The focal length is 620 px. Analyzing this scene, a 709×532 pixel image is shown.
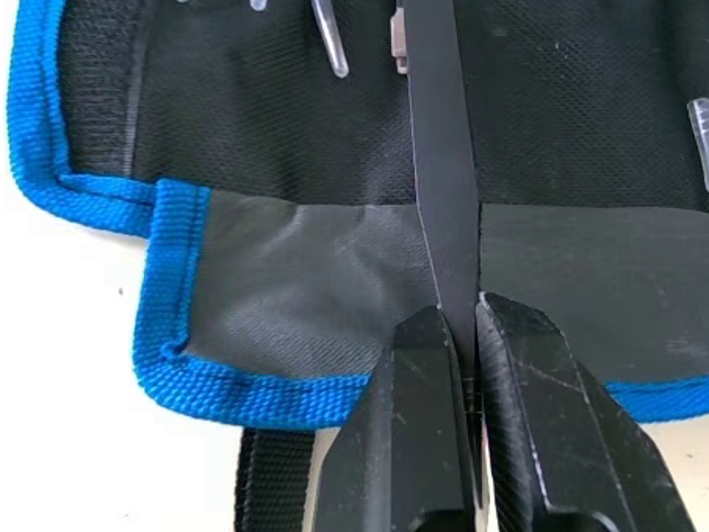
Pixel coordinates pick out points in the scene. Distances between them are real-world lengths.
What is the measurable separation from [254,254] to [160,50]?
52 mm

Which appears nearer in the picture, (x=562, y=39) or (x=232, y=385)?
(x=232, y=385)

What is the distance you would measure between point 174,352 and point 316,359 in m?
0.026

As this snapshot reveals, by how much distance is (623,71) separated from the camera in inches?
5.97

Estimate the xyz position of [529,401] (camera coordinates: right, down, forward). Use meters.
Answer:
(0.019, 0.015, 0.066)

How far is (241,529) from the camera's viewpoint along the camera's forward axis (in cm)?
11.5

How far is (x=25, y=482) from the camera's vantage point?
0.387 feet

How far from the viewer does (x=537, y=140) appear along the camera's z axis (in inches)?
5.61

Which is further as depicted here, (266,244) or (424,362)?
(266,244)

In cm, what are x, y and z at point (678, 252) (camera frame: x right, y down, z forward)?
(7.5, -0.3, 13.6)

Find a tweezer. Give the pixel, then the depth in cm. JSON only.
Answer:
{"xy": [434, 154], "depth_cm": 10.9}

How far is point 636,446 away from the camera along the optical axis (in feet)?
0.203

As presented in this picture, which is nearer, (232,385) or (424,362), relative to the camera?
(424,362)

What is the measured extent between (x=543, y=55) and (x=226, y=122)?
80 millimetres

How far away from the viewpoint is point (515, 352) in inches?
2.89

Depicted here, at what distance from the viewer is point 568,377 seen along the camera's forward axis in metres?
0.069

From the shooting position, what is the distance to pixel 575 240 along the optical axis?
134 millimetres

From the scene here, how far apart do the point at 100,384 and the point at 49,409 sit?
0.011 meters
